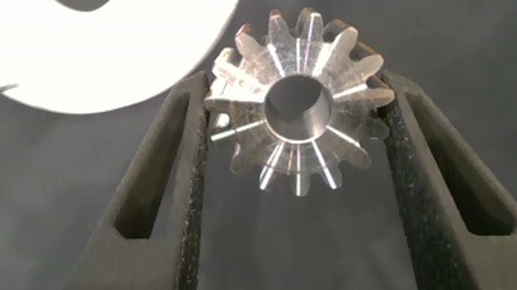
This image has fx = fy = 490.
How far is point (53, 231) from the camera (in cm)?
23.9
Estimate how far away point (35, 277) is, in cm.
24.3
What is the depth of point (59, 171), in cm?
23.4
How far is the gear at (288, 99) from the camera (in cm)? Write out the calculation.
Physical span ≈ 3.7 cm
Edges: (213, 84), (376, 117)
Apparent span = √((376 − 213)² + (117 − 84)²) = 166 px
Depth = focal length × physical span ÷ apparent span = 490 × 3.7 ÷ 166 = 10.9 cm
